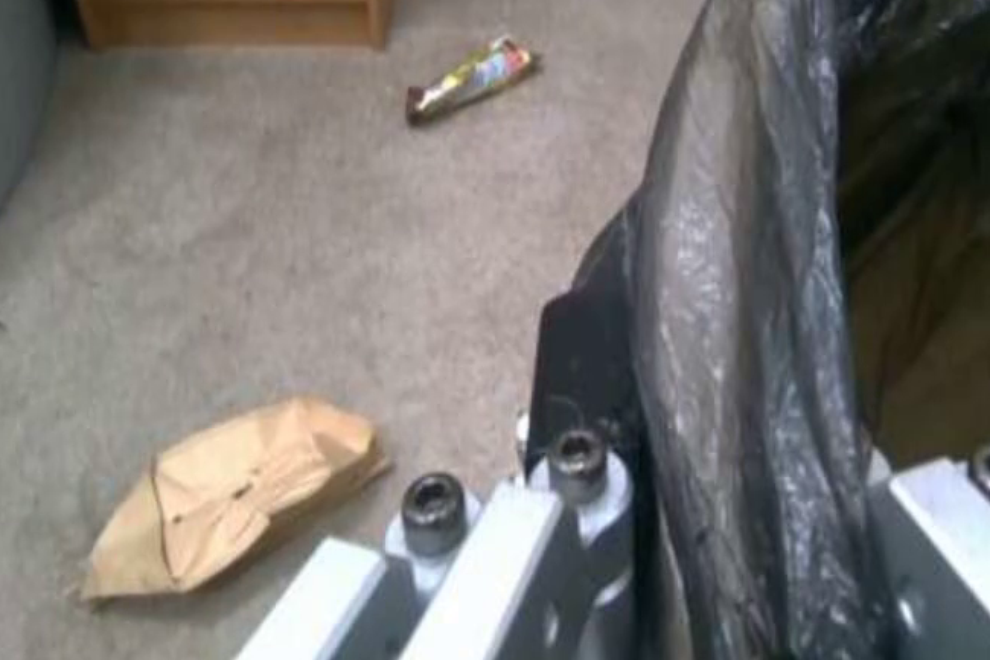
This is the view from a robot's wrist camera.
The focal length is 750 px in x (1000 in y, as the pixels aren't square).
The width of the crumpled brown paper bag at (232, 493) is 0.092 m.
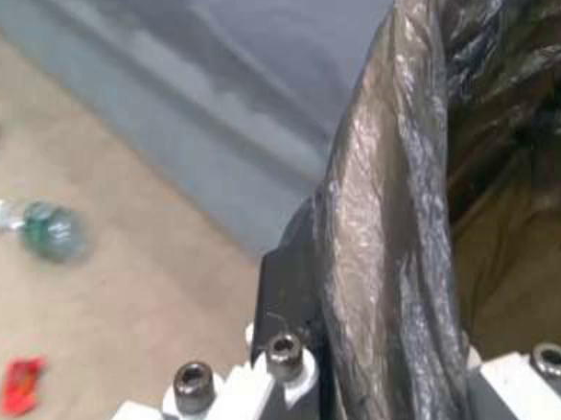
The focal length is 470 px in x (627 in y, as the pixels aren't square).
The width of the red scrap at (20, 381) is 0.043 m.
